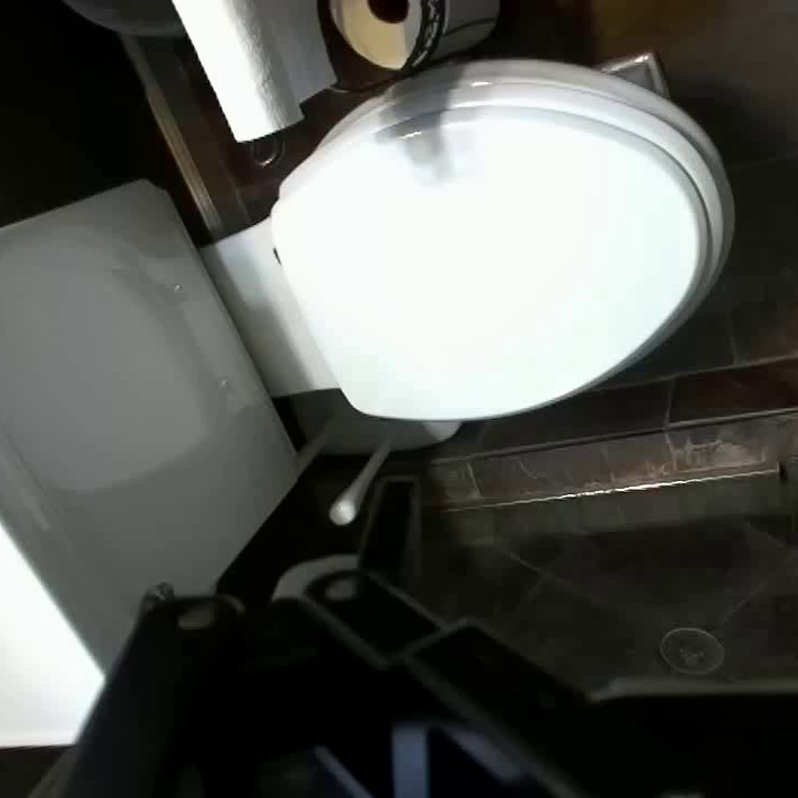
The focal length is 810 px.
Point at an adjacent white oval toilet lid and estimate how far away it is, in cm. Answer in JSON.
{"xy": [484, 255], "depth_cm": 83.4}
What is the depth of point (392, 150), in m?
0.806
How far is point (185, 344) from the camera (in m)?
0.912
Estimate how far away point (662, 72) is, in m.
1.055
